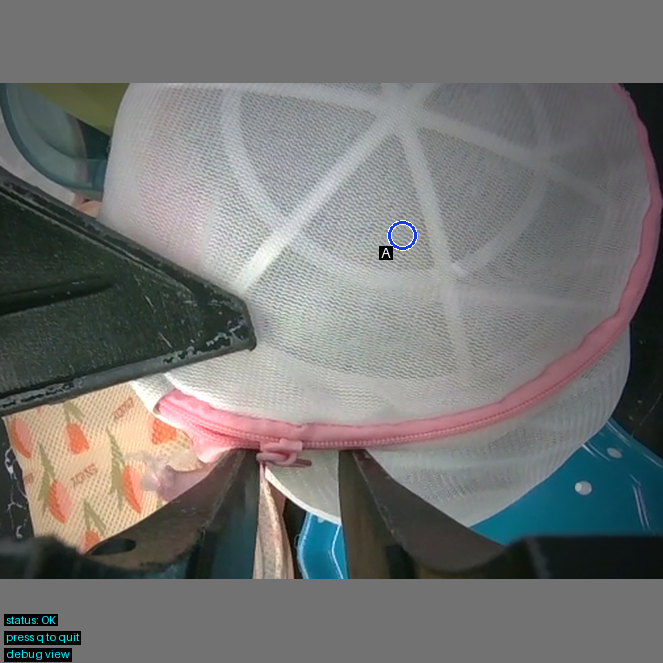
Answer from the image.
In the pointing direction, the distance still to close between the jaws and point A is 36 millimeters.
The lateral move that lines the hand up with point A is 28 millimeters right.
